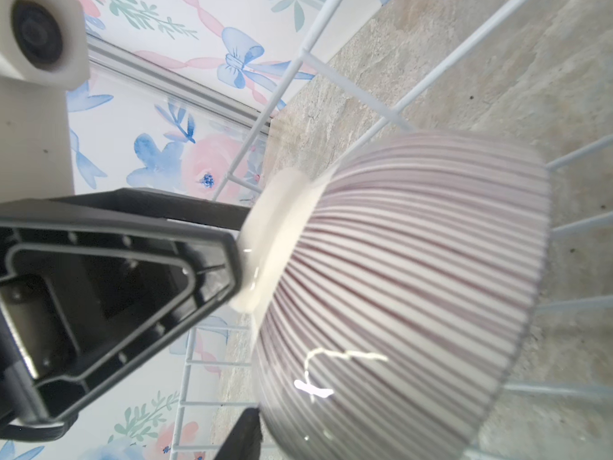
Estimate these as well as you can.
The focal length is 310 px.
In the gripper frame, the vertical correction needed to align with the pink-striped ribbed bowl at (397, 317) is 5.3 cm up.
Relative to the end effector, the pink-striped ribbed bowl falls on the right.
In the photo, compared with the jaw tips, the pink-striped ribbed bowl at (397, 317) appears higher.
